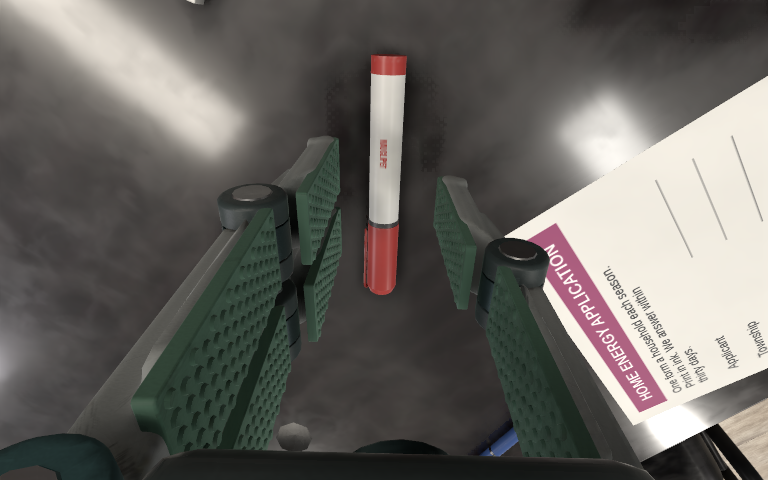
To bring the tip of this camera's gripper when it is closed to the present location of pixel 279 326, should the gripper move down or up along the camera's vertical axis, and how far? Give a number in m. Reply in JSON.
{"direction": "down", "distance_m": 0.035}

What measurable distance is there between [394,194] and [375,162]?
0.02 m

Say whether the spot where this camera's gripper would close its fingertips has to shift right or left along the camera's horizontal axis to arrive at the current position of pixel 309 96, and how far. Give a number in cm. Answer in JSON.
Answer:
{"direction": "left", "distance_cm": 4.1}

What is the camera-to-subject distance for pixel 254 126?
21.8cm

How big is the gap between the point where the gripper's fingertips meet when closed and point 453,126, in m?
0.08

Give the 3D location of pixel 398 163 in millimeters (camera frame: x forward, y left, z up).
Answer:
(213, -8, 41)

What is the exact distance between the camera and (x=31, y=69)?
0.20 metres

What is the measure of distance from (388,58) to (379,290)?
13.0cm

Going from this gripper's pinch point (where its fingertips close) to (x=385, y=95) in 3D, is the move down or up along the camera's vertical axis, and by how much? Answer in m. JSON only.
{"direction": "up", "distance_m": 0.061}

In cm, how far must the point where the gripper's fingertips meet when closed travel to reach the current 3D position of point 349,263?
9.0

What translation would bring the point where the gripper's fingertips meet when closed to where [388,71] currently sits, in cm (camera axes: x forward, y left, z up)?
(1.3, 0.0, 7.1)

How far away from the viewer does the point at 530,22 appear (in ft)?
0.64

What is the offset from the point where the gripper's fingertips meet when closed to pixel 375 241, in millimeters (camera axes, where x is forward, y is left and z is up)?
(56, 7, -9)

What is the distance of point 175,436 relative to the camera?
0.06 meters

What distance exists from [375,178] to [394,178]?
10mm

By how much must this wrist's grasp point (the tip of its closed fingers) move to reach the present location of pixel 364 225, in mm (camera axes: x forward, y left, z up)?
(70, 14, 1)

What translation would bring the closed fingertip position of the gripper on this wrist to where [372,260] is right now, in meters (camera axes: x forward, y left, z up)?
(0.063, 0.008, -0.020)

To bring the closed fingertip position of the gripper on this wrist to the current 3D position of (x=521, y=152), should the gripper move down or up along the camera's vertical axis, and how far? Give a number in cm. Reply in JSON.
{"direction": "up", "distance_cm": 4.0}

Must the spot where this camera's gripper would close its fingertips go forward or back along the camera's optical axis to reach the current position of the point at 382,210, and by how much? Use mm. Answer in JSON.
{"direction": "forward", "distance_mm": 47}

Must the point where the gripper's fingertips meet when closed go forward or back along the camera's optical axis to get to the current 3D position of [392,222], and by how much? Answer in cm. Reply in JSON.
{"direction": "forward", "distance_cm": 5.2}
